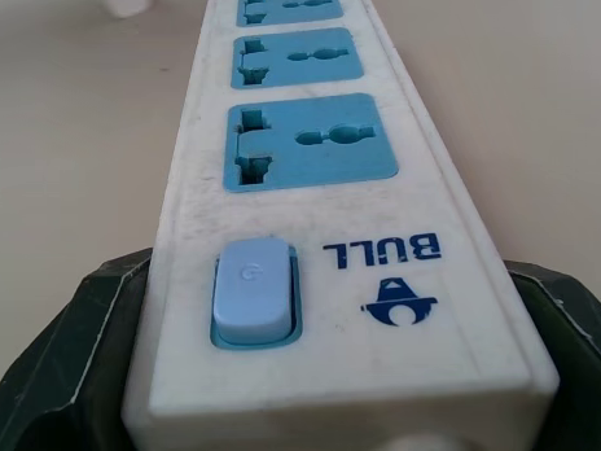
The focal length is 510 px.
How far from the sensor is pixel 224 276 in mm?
71

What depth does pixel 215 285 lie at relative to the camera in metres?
0.071

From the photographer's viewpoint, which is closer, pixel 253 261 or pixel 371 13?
pixel 253 261

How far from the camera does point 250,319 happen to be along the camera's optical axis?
66 millimetres

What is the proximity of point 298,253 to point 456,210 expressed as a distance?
27 mm

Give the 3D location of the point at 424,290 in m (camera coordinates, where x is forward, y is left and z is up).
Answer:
(0.072, -0.017, -0.009)

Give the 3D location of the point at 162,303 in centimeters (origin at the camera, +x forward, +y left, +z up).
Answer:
(7.2, 2.0, -1.1)

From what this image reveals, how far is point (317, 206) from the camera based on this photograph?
0.087 m

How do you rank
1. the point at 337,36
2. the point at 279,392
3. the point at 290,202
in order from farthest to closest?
the point at 337,36 → the point at 290,202 → the point at 279,392

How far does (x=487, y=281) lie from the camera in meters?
0.073

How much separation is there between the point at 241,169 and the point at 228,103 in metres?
0.025

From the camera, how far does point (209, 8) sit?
0.552 ft

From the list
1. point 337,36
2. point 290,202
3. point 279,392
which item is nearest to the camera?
point 279,392

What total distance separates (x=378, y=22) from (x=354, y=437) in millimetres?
122

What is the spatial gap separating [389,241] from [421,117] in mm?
41

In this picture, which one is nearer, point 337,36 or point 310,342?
point 310,342

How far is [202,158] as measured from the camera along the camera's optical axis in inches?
3.93

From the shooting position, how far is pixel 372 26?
0.485 ft

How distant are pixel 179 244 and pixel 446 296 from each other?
41 millimetres

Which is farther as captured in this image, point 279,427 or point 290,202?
point 290,202

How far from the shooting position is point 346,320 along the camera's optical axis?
6.9cm

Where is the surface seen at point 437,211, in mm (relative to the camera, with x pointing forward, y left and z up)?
(84, -22, 2)

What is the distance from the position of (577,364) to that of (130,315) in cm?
5.9
